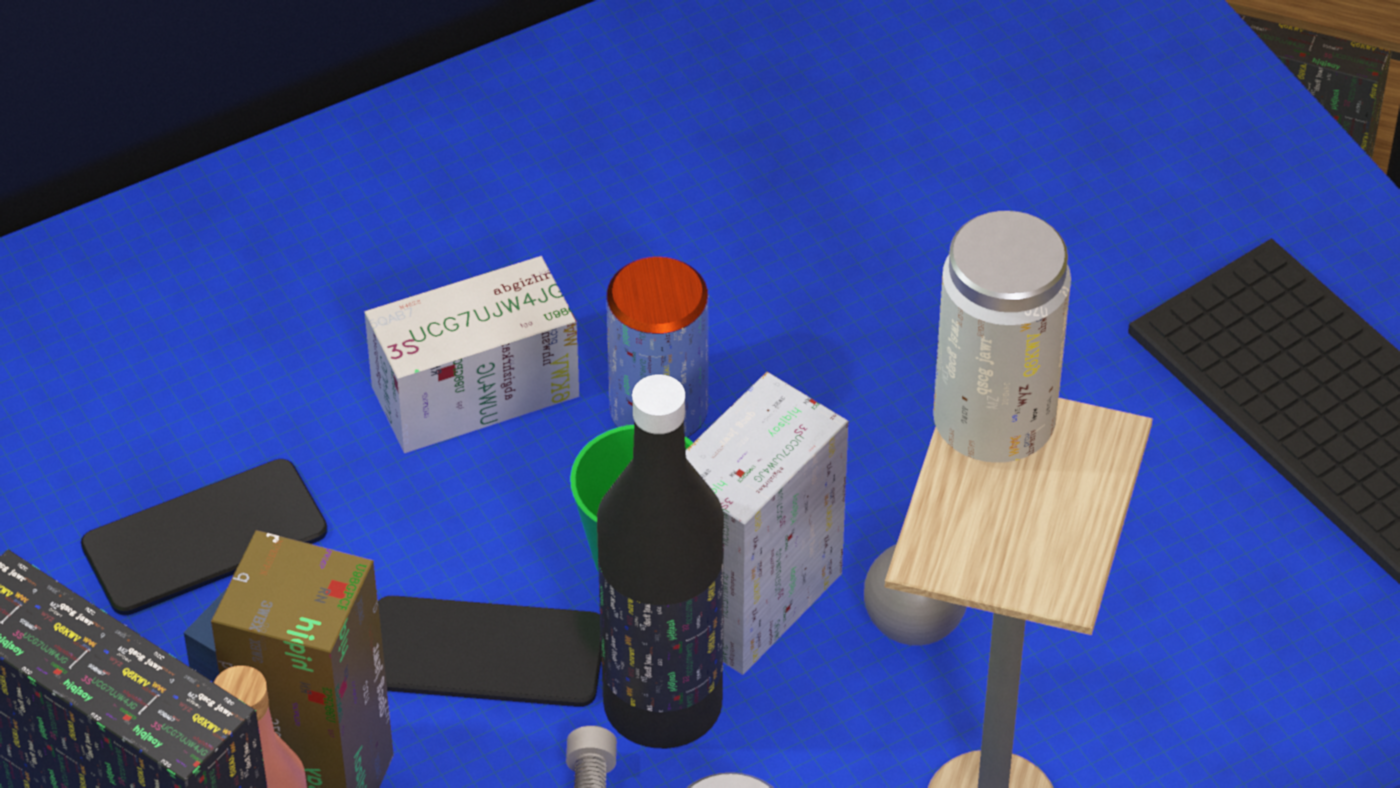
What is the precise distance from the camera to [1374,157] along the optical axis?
3.880 metres

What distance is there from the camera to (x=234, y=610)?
92.77 inches

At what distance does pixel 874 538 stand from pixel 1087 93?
0.435 m

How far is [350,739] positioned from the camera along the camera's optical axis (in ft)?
7.957

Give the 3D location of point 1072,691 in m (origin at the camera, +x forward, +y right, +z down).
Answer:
(2.567, 0.236, 0.189)

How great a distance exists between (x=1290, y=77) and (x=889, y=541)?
1.699 ft

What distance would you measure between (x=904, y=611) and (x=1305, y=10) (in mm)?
1231

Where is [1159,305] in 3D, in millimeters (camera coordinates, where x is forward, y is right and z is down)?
(2758, 313, -60)

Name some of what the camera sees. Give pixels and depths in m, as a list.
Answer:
- jar [1001, 336]: 2.195 m

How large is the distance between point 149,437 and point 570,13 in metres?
0.483

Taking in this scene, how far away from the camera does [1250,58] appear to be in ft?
9.599

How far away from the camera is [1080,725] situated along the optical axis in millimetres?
2550

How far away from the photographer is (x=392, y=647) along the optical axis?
2.579 m

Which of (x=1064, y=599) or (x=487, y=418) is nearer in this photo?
(x=1064, y=599)

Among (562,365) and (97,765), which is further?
(562,365)

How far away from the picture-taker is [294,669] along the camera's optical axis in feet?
7.752

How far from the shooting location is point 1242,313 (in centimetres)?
275.1
